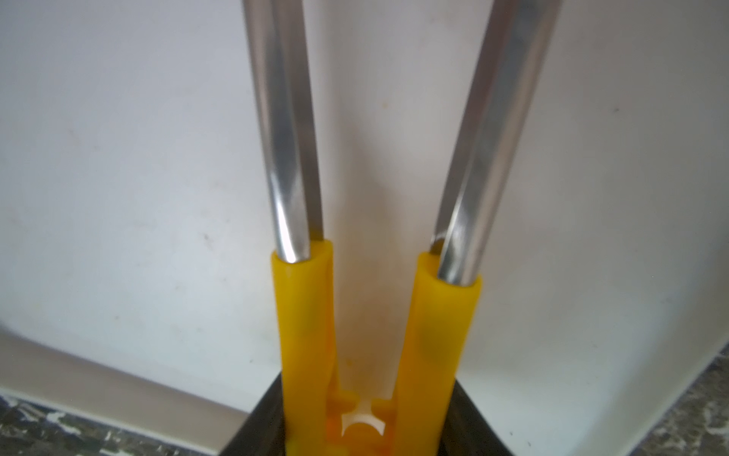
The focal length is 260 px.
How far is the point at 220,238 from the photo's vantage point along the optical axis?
0.088 m

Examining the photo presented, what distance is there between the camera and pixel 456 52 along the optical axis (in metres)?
0.075

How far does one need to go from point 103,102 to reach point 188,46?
3.1cm

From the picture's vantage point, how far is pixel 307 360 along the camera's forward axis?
2.52 inches

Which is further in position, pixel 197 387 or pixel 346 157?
pixel 197 387

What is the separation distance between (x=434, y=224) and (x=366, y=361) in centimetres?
5.9

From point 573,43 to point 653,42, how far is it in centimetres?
2.4

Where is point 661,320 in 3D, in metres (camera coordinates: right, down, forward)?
(0.119, 0.035, 0.102)

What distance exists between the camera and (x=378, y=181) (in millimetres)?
85

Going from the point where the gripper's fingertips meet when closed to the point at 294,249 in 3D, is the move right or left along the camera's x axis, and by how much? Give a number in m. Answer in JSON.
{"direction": "left", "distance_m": 0.017}

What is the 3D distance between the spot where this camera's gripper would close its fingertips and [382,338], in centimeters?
1.3

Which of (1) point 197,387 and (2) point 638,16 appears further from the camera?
(1) point 197,387

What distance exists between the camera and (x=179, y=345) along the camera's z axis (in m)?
0.100

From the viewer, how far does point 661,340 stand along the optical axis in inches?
4.13

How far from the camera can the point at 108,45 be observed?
72mm

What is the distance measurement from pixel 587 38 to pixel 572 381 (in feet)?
0.396

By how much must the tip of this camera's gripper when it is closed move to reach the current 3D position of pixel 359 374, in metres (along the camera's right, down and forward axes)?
(-0.002, 0.007, 0.011)

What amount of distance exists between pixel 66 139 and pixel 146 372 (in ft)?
0.276

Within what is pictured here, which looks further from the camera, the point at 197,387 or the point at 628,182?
the point at 197,387

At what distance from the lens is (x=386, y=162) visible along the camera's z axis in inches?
3.27

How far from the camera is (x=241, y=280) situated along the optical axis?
0.093m

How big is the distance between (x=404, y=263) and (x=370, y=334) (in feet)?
0.102

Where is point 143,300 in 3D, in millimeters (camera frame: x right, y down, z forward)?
(-81, 25, 94)

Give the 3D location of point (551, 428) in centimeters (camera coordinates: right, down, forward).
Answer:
(8.6, 8.6, 11.6)

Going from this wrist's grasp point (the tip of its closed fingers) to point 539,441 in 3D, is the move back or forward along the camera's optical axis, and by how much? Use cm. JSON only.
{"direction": "forward", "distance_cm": 2.3}
